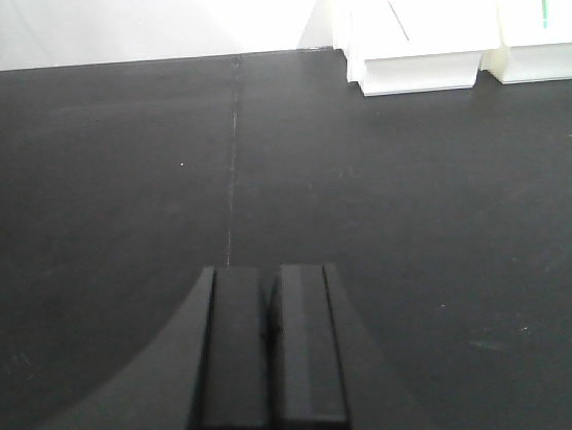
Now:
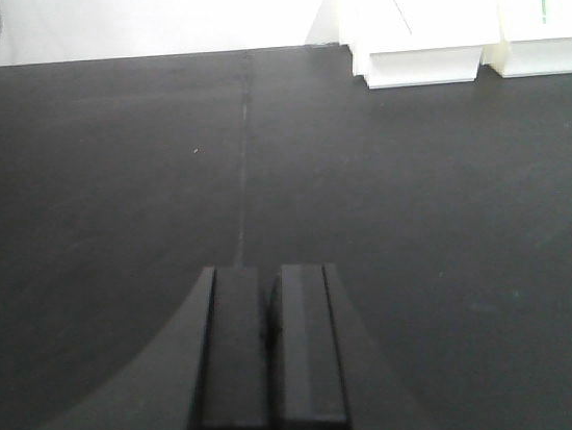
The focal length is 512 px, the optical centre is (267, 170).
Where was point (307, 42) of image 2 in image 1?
[299, 46]
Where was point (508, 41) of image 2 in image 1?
[507, 46]
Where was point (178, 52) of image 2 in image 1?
[166, 57]
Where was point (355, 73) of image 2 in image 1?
[349, 79]
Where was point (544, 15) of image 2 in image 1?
[545, 19]
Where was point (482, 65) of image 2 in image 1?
[480, 71]
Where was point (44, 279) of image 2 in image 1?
[15, 311]
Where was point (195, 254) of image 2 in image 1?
[178, 282]
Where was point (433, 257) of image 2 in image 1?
[434, 285]
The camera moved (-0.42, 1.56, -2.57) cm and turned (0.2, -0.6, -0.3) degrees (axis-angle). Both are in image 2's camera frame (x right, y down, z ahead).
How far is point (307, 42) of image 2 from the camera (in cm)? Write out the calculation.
Same point in image 1: (299, 46)
Lens distortion: small
With the camera's turn undone = (299, 46) rotated by (-0.2, 0.6, 0.3) degrees = (305, 48)
Shift in y = 48 - 42 = 6 px, too small to triangulate
Estimated depth: about 82.1 cm
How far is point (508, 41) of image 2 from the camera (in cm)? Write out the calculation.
Same point in image 1: (507, 46)
Lens distortion: small
With the camera's turn undone = (507, 46) rotated by (-0.2, 0.6, 0.3) degrees = (514, 49)
Shift in y = 49 - 41 = 8 px, too small to triangulate
Estimated depth: about 59.1 cm
